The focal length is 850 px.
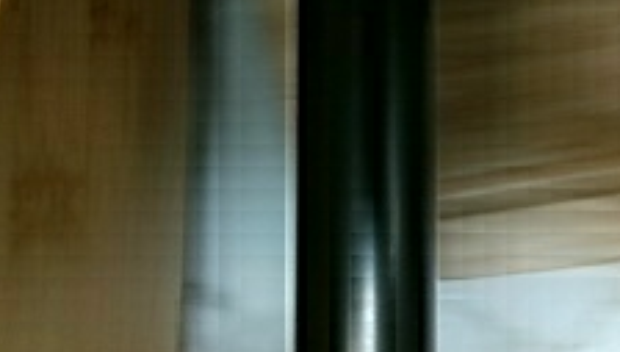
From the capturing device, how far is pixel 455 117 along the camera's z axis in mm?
197

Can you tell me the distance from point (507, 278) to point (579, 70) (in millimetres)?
53

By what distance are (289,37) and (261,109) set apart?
0.071 ft

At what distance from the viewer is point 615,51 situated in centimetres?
19.1

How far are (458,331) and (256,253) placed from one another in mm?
54

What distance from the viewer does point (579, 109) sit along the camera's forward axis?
0.631 feet

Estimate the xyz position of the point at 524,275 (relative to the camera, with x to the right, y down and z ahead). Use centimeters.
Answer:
(5.2, 2.4, 20.8)

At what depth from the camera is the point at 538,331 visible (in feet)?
0.678

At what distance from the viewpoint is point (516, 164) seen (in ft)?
0.638

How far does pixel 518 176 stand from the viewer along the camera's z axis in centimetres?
19.4

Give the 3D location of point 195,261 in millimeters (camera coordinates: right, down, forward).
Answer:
(-30, 22, 224)

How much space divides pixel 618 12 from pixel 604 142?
30mm

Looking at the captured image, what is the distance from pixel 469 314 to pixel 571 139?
0.050m

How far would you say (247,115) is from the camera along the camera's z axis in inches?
8.77

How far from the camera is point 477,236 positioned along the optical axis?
19.6 cm

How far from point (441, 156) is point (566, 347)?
2.18 inches

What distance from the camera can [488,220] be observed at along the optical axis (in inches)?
7.69

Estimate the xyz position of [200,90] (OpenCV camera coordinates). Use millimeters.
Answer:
(-29, -23, 225)
